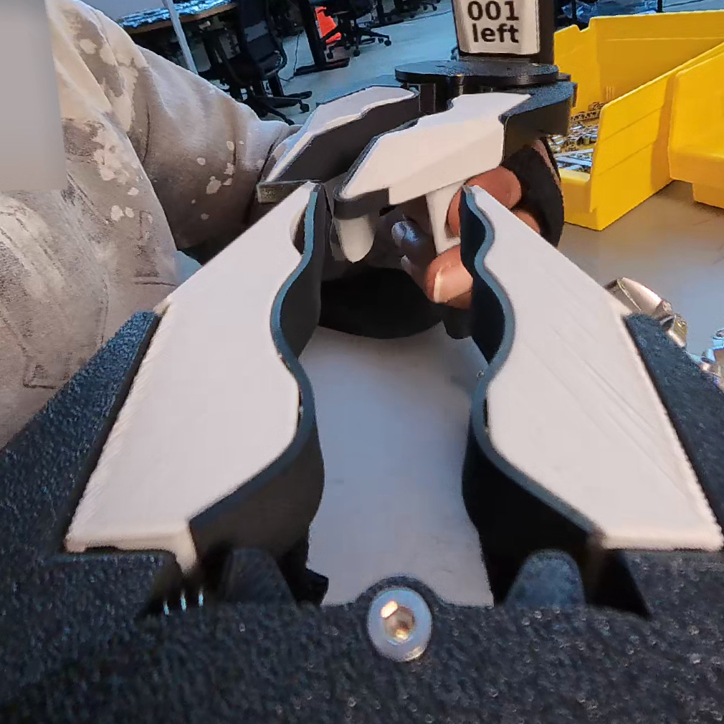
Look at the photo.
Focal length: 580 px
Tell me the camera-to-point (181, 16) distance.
roughly 2.940 meters
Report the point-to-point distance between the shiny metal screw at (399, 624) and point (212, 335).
roughly 0.052 meters
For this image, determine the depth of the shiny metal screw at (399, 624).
roughly 0.059 meters
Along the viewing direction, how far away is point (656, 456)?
roughly 0.073 meters
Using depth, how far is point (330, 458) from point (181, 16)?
roughly 3.412 meters
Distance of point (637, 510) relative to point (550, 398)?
roughly 0.018 meters
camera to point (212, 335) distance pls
roughly 0.093 meters
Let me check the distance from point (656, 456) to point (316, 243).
roughly 0.074 meters
